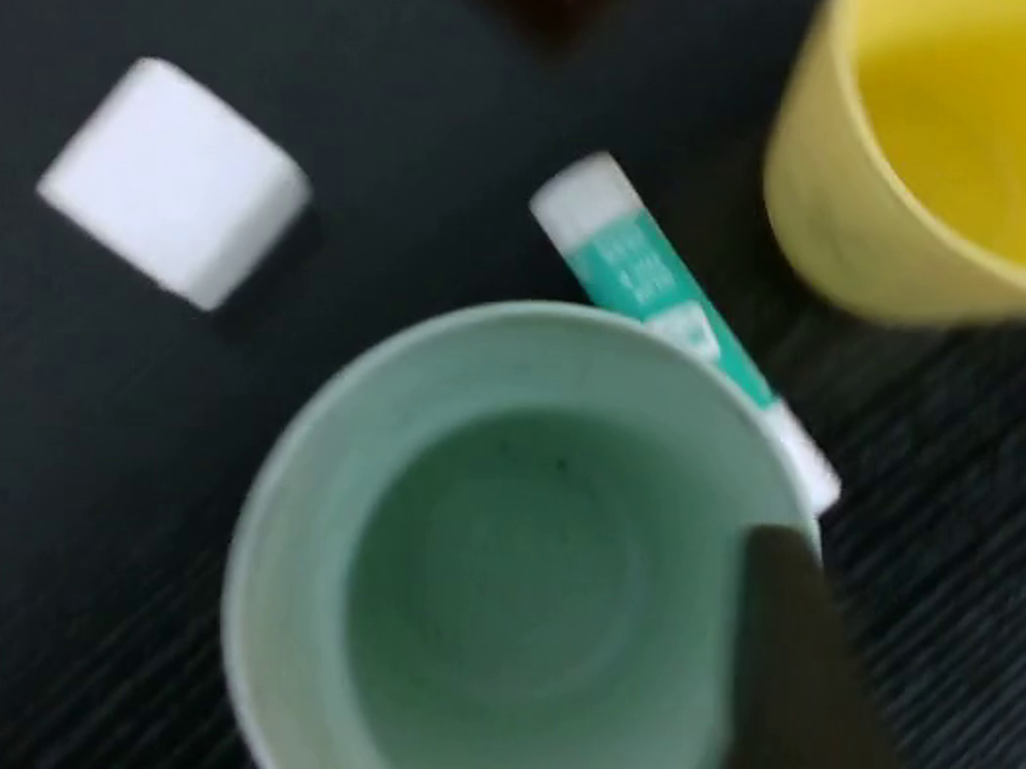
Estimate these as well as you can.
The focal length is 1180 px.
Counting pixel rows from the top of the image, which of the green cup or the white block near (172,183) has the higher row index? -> the green cup
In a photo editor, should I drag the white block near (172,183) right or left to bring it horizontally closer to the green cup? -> right
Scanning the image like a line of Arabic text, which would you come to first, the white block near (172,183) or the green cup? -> the green cup
